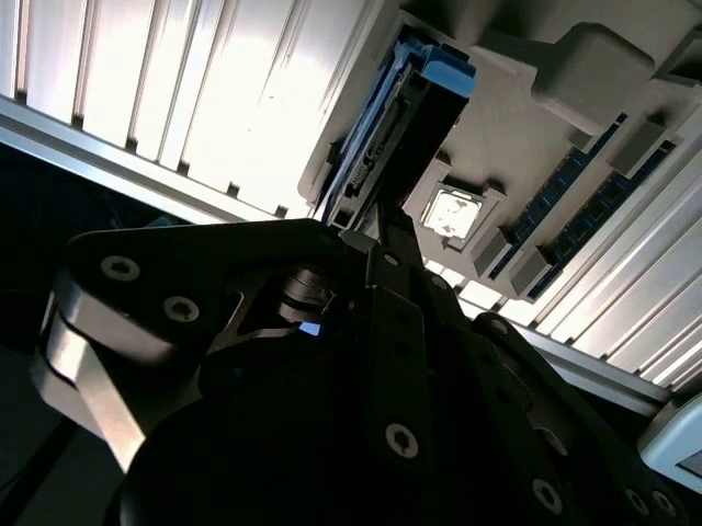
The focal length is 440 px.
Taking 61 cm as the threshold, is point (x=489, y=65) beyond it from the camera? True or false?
False
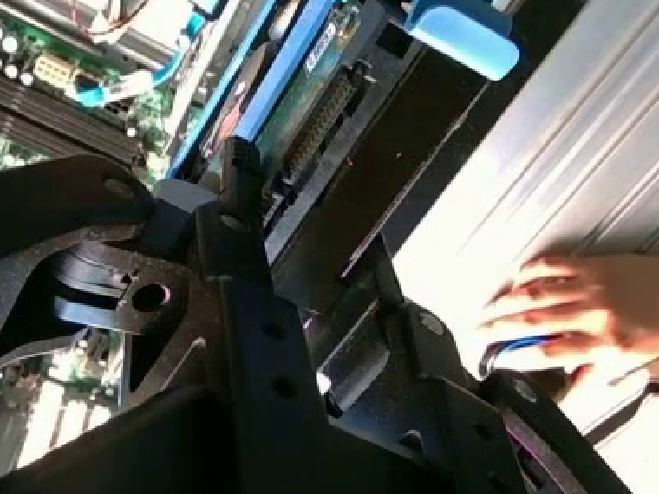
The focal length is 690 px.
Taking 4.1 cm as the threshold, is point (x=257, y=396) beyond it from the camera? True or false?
True
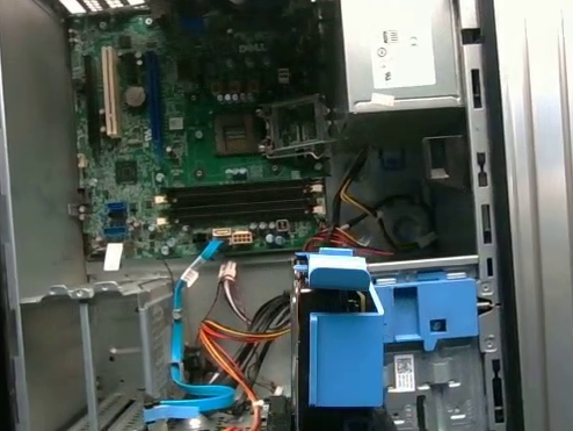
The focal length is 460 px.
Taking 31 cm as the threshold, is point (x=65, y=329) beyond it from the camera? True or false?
True
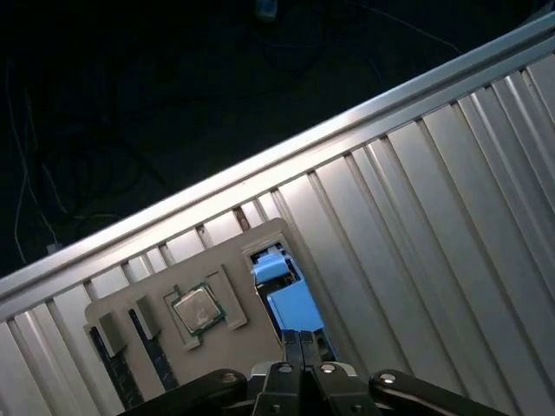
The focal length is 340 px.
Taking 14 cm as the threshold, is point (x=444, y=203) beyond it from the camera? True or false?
True
